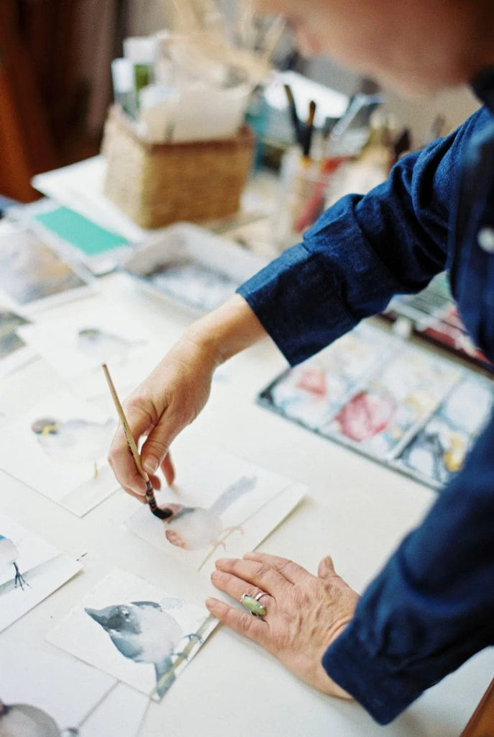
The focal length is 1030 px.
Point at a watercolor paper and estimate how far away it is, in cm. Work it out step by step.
Position in the image: (215, 508)
Opposite edges: (129, 530), (302, 484)
Size in the image = √((302 − 129)² + (530 − 484)²) = 179 px
Real size ≈ 17.6 cm
Depth = focal length × real size / size in the image = 1030 × 17.6 / 179 = 101.3 cm
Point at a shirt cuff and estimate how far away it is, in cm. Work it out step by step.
Position in the image: (295, 304)
Opposite edges: (271, 263), (324, 346)
Size in the image = √((324 − 271)² + (346 − 263)²) = 98 px
Real size ≈ 10.0 cm
Depth = focal length × real size / size in the image = 1030 × 10.0 / 98 = 105.1 cm
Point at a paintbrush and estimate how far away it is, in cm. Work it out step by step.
Position in the image: (134, 449)
Opposite edges: (103, 363), (160, 518)
Size in the image = √((160 − 103)² + (518 − 363)²) = 165 px
Real size ≈ 15.6 cm
Depth = focal length × real size / size in the image = 1030 × 15.6 / 165 = 97.4 cm
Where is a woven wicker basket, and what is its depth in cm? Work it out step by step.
Position in the image: (173, 175)
Opposite edges: (108, 169), (245, 182)
Size in the image = √((245 − 108)² + (182 − 169)²) = 138 px
Real size ≈ 19.1 cm
Depth = focal length × real size / size in the image = 1030 × 19.1 / 138 = 142.6 cm
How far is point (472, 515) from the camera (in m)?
0.74
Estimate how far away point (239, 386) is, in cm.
117.3
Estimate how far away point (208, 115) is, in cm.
138.8
